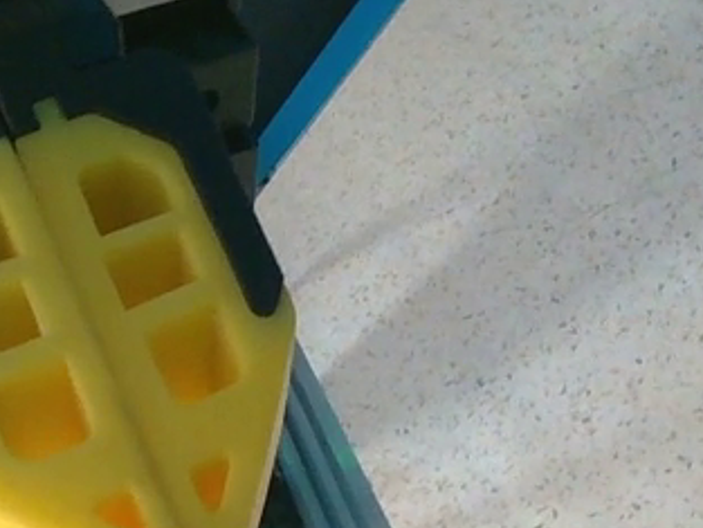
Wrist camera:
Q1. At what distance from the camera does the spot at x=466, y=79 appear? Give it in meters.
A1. 0.593 m

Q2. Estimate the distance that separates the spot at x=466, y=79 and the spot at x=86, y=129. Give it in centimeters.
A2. 50.4 cm

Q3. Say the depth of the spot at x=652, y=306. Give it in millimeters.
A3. 419 mm

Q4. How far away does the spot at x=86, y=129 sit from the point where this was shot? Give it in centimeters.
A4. 11.1 cm

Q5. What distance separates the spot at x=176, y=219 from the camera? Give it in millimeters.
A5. 110 mm

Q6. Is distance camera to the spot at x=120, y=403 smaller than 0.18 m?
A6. Yes

